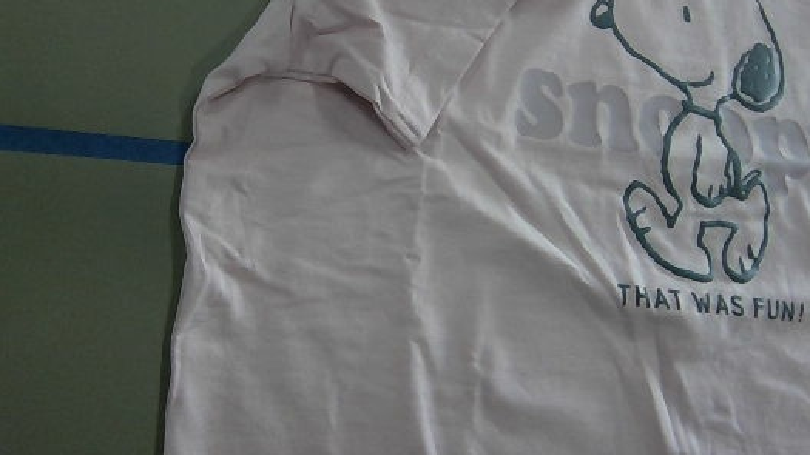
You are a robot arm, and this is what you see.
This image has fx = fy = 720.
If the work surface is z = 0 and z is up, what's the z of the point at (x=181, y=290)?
around 0.0 centimeters
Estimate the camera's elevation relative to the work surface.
around 29.7 centimeters
